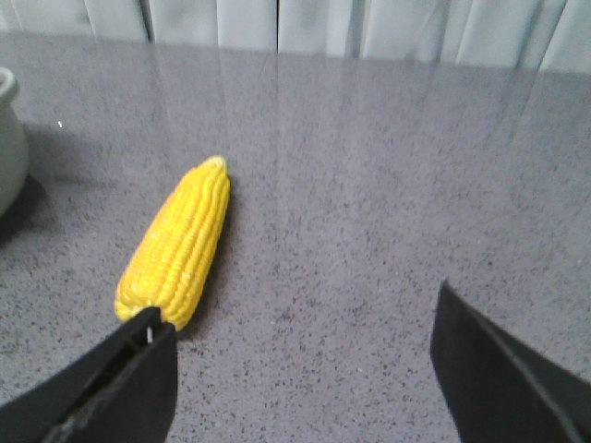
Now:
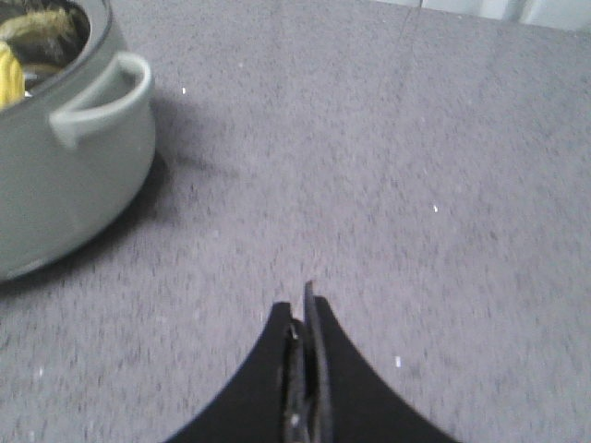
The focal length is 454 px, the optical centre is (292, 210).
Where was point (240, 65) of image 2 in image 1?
[116, 100]
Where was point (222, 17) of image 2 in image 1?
[96, 65]
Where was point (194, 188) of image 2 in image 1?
[71, 200]
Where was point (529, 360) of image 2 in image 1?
[379, 289]
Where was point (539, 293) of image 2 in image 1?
[384, 241]
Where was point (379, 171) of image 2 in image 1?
[249, 169]
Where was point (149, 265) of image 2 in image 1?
[26, 268]
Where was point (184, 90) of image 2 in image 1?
[59, 123]
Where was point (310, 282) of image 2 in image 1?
hidden
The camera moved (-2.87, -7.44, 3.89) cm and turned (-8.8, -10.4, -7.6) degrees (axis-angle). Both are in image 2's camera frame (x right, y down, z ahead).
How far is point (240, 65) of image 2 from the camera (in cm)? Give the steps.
In image 1: (116, 100)
Lens distortion: small
With the camera's turn undone = (116, 100) rotated by (8.8, 10.4, 7.6) degrees = (219, 13)
Shift in y = 13 - 65 = -52 px
Pixels from centre = 13 - 210 = -197 px
Depth = (focal length × move down - pixels from centre × move ahead) / shift = (454 × (-7.44) - (-197) × 3.89) / (-52) = (-3377.76 - (-766.33)) / (-52) = -2611.43 / (-52) = 50.2 cm
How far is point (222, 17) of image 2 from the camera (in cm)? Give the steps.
In image 1: (96, 65)
Lens distortion: small
With the camera's turn undone = (96, 65) rotated by (8.8, 10.4, 7.6) degrees = (203, -26)
Shift in y = -26 - 17 = -43 px
Pixels from centre = -26 - 210 = -236 px
Depth = (focal length × move down - pixels from centre × move ahead) / shift = (454 × (-7.44) - (-236) × 3.89) / (-43) = (-3377.76 - (-918.04)) / (-43) = -2459.72 / (-43) = 57.2 cm
